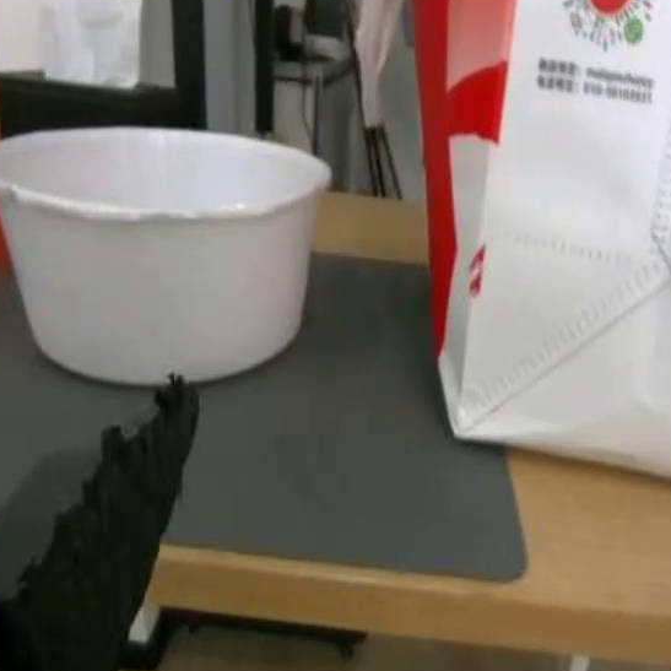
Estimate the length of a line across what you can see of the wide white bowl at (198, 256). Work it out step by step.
Actual size ≈ 18.6 cm
Opposite edges: (10, 256), (309, 256)
Size in pixels = 309 - 10 = 299 px
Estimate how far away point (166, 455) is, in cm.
10.9
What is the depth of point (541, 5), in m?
0.30
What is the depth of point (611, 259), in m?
0.32
